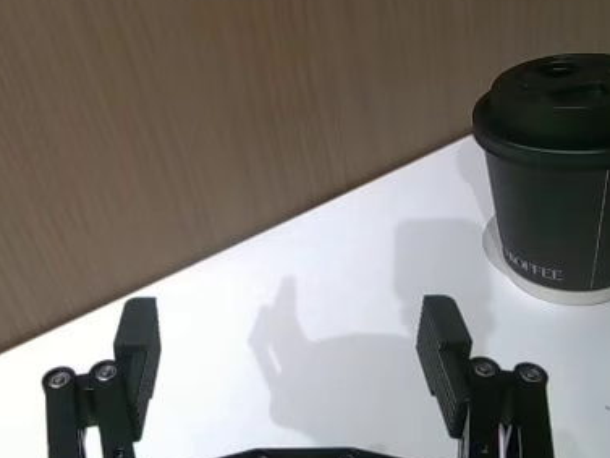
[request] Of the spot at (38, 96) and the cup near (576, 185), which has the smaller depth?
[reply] The cup near (576, 185)
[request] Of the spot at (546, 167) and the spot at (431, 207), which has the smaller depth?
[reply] The spot at (546, 167)
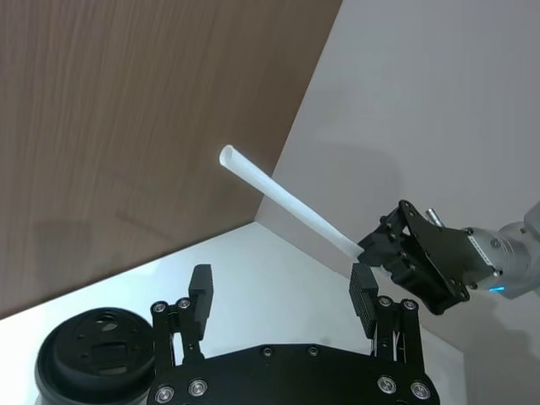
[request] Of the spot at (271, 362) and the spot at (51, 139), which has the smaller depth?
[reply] The spot at (271, 362)
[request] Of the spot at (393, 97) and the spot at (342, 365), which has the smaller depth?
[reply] The spot at (342, 365)
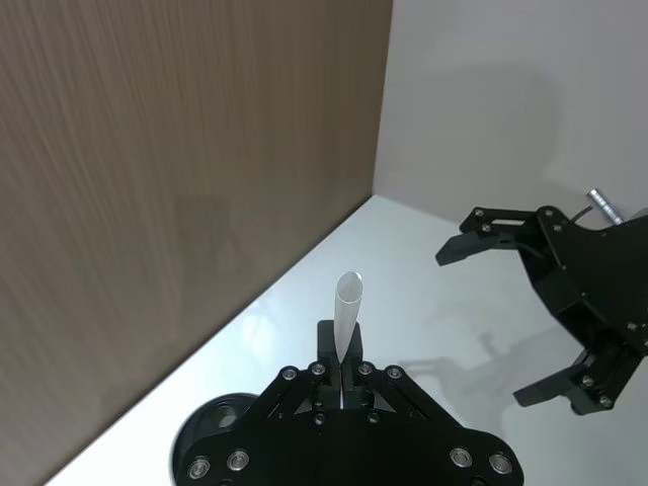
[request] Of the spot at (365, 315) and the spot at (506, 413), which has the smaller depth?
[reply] The spot at (506, 413)
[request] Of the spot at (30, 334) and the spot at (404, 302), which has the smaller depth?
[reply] The spot at (30, 334)
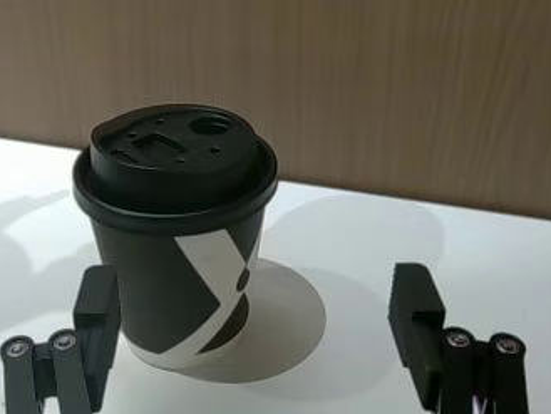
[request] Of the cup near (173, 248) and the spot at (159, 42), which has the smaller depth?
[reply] The cup near (173, 248)
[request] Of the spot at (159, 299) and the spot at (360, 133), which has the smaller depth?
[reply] The spot at (159, 299)
